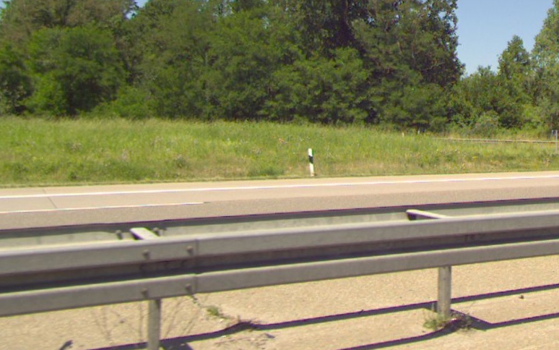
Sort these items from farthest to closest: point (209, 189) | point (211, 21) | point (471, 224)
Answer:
point (211, 21), point (209, 189), point (471, 224)

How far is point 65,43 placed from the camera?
79928mm

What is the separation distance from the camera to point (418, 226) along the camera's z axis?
175 inches

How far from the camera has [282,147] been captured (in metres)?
30.8

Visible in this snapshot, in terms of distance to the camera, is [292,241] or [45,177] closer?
[292,241]

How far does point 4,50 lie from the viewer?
270 feet

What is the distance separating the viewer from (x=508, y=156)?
104 feet

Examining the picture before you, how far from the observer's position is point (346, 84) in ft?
247

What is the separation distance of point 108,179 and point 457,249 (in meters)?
17.2

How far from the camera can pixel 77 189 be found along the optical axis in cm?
1754

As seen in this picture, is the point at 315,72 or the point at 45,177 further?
the point at 315,72

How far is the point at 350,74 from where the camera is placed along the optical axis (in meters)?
74.5

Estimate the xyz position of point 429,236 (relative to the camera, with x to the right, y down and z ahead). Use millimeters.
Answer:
(976, 385, 4581)

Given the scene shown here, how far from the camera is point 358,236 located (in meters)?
4.30

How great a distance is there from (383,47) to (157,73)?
81.6 ft

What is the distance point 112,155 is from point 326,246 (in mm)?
22899

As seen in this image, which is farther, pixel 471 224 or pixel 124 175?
pixel 124 175

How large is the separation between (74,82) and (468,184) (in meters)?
68.2

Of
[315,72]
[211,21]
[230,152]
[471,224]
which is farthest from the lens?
[211,21]

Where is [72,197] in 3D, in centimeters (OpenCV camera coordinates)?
(-402, 40, 1520)

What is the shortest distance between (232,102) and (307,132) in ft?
146

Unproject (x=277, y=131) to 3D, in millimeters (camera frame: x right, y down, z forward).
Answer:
(-26, -1933, 33416)

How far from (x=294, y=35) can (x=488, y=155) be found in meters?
50.0
